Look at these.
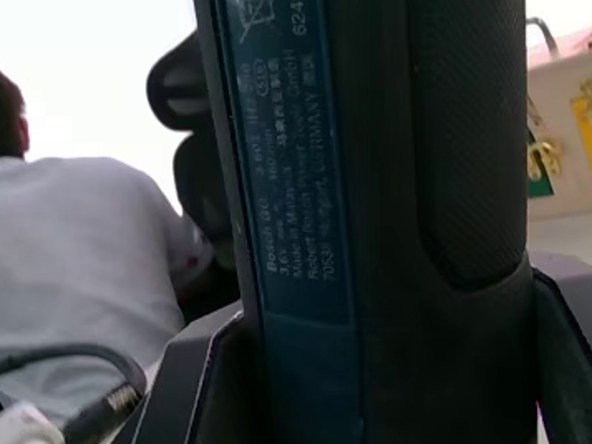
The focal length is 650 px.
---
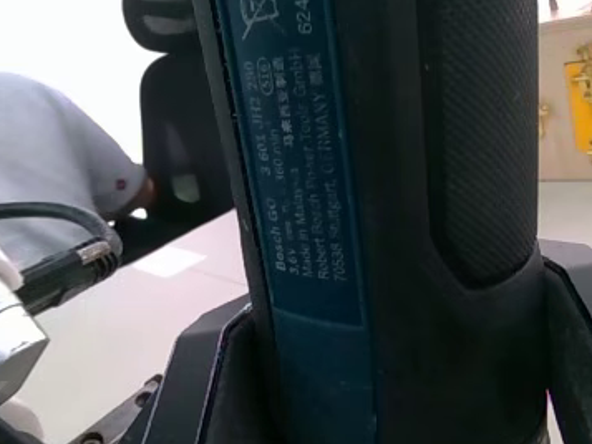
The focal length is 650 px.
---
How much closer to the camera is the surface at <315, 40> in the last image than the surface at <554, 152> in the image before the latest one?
563 mm.
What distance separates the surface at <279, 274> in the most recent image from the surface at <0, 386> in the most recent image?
Around 97 mm.
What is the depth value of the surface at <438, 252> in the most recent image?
Around 66 mm.
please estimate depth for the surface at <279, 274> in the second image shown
Around 72 mm.
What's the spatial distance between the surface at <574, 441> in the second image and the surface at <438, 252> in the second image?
Around 29 mm.
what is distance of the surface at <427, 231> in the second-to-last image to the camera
Around 65 mm.
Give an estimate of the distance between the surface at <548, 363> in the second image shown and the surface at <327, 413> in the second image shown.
Around 29 mm.
